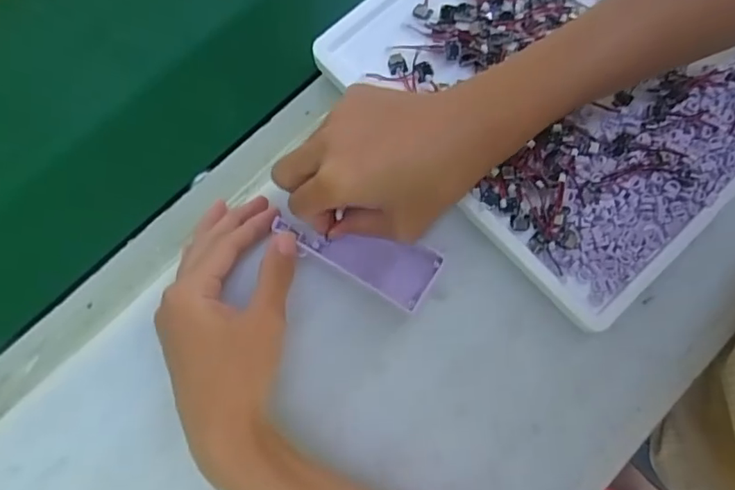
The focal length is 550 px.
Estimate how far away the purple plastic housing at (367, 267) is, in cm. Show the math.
Edge pixels: (278, 214), (424, 296)
Actual size ≈ 10.7 cm
Apparent size = √((424 − 278)² + (296 − 214)²) = 167 px
Depth = focal length × actual size ÷ apparent size = 550 × 10.7 ÷ 167 = 35.2 cm
